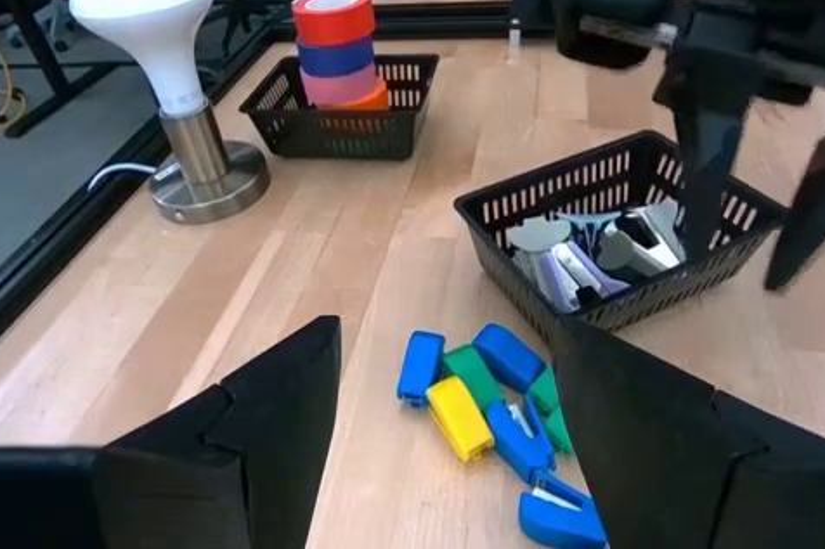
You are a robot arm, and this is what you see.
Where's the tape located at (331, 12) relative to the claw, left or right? left
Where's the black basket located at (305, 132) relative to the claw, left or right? left
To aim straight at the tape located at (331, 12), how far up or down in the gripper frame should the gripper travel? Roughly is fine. up: 8 centimeters
